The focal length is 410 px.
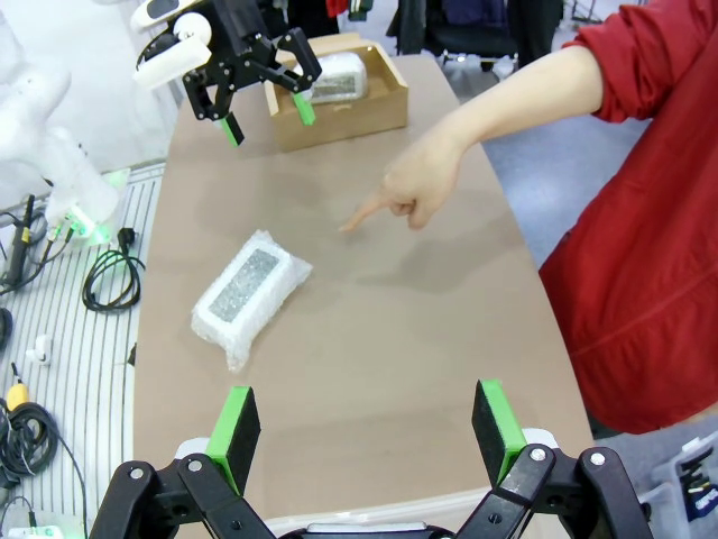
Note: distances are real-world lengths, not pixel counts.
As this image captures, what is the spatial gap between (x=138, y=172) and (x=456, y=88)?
198.7 cm

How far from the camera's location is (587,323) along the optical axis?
53.4 cm

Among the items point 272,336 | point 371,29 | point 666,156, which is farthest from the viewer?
point 371,29

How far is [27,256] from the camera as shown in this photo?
31.62 inches

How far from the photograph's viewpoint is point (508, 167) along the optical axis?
1903mm

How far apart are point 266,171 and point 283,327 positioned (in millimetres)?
303

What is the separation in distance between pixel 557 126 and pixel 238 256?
2181 mm

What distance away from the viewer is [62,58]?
4.145 feet

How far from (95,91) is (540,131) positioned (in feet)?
7.588

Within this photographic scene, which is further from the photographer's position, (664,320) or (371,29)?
(371,29)

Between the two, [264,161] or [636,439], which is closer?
[264,161]

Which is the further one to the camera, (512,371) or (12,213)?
(12,213)

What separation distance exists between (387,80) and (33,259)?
945mm

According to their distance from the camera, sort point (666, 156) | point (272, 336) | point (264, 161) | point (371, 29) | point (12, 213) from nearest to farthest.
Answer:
point (666, 156)
point (272, 336)
point (264, 161)
point (12, 213)
point (371, 29)

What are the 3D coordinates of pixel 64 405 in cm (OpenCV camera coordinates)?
(-57.2, 25.0, 61.8)

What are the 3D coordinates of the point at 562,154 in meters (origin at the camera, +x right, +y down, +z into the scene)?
(1.097, -0.659, 1.951)

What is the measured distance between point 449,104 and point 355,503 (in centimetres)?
72.1

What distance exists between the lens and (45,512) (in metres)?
0.497

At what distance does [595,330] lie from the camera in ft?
1.705

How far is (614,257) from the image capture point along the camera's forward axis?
0.480m

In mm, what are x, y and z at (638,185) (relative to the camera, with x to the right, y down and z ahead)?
(358, -116, 428)

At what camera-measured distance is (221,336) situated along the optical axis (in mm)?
478

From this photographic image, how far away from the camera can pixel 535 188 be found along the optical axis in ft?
6.008
